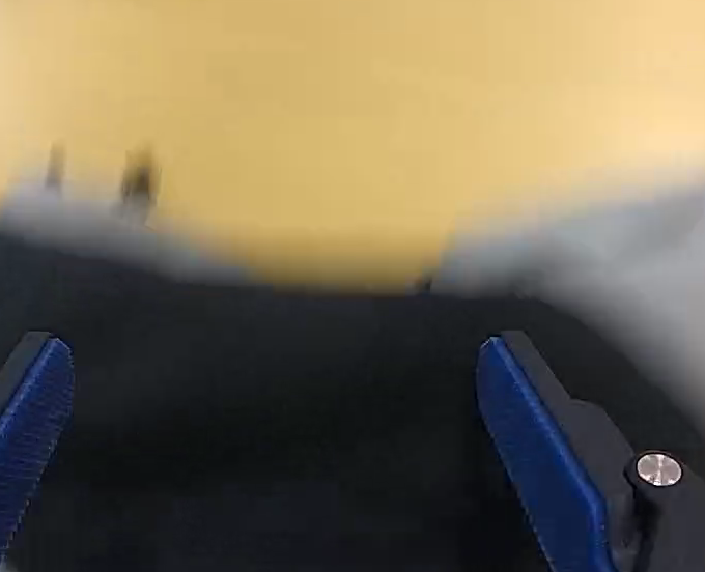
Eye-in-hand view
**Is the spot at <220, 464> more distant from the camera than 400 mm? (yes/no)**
No.

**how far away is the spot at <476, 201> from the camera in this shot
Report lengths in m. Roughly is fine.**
0.32 m.

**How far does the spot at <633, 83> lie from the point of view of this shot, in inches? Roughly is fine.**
14 in.

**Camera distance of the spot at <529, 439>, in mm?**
95 mm.

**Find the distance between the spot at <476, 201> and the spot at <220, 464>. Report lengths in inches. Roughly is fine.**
7 in.

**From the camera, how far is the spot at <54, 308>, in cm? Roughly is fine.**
24 cm.

